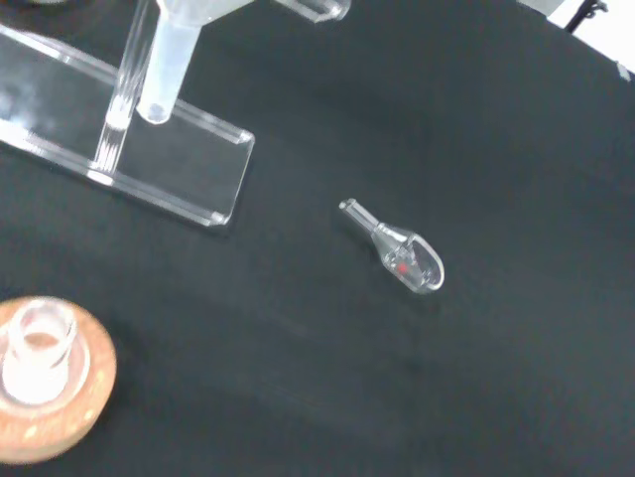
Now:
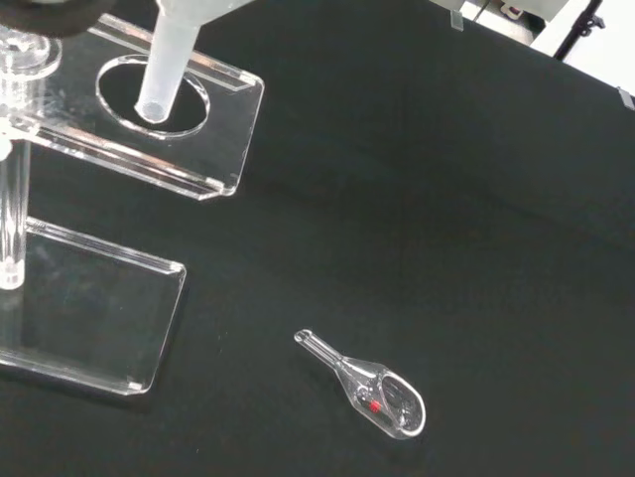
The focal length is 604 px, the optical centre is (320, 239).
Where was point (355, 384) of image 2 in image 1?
[387, 246]
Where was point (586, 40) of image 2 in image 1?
[591, 21]
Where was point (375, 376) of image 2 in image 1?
[405, 239]
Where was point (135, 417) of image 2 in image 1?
[216, 240]
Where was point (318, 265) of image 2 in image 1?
[358, 157]
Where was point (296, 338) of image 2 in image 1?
[341, 205]
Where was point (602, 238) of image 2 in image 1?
[595, 177]
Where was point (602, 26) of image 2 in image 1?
[605, 10]
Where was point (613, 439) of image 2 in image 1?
[593, 327]
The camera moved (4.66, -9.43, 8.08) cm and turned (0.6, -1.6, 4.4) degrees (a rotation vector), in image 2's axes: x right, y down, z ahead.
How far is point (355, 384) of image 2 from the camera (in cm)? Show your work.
Same point in image 1: (387, 246)
Lens distortion: small
With the camera's turn undone = (387, 246) rotated by (-0.6, 1.6, -4.4) degrees = (405, 247)
Shift in y = 247 - 384 = -137 px
Pixels from centre = 247 - 239 = 8 px
Depth = (focal length * move down - pixels from centre * move ahead) / shift = (604 * (-9.43) - 8 * 8.08) / (-137) = (-5695.72 - 64.64) / (-137) = -5760.36 / (-137) = 42.0 cm
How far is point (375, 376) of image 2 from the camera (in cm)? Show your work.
Same point in image 1: (405, 239)
Lens distortion: small
With the camera's turn undone = (405, 239) rotated by (-0.6, 1.6, -4.4) degrees = (422, 238)
Shift in y = 238 - 376 = -138 px
Pixels from centre = 238 - 239 = -1 px
Depth = (focal length * move down - pixels from centre * move ahead) / shift = (604 * (-9.43) - (-1) * 8.08) / (-138) = (-5695.72 - (-8.08)) / (-138) = -5687.64 / (-138) = 41.2 cm
